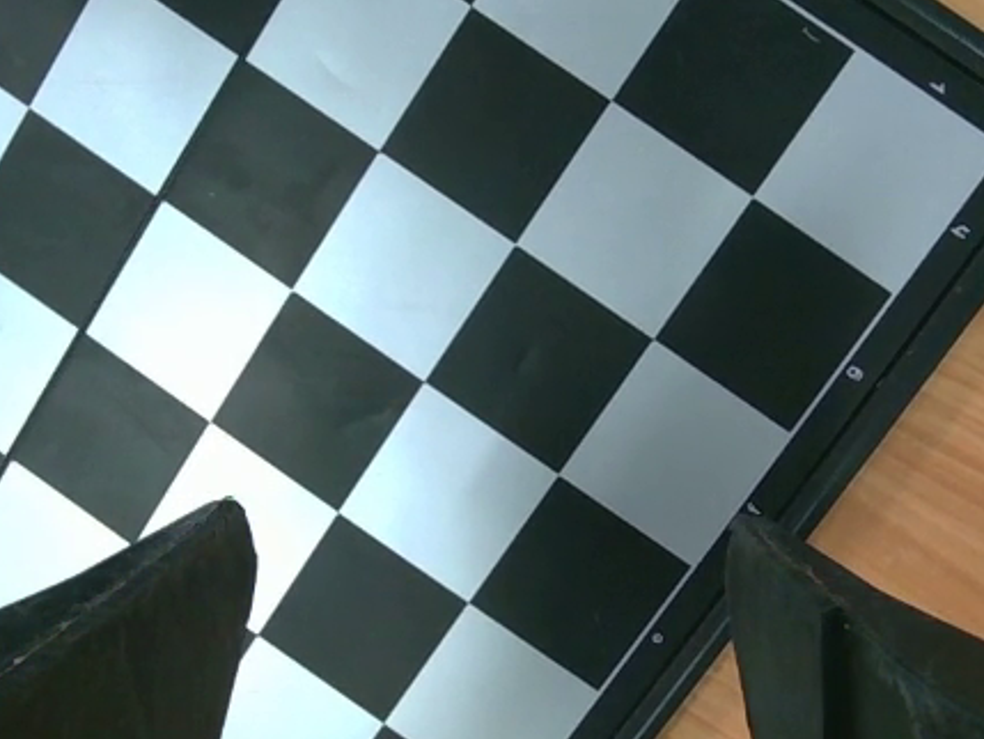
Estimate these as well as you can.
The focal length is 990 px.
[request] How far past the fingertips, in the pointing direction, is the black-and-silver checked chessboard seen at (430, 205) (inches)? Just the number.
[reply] 3.4
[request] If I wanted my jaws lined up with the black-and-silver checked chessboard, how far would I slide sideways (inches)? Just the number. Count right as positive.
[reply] -0.6
